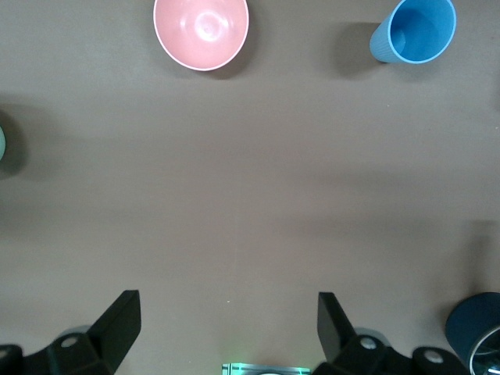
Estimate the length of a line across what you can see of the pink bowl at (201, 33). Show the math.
True span ≈ 12.9 cm
Edges: (157, 35), (246, 35)
Span in pixels = 246 - 157 = 89 px
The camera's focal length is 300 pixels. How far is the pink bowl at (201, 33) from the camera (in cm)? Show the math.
Depth = focal length × true span / span in pixels = 300 × 12.9 / 89 = 43.5 cm
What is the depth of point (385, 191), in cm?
54.2
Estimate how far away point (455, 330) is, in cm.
57.5
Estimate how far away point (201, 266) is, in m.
0.595
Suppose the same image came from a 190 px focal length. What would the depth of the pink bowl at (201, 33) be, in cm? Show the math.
Depth = focal length × true span / span in pixels = 190 × 12.9 / 89 = 27.5 cm
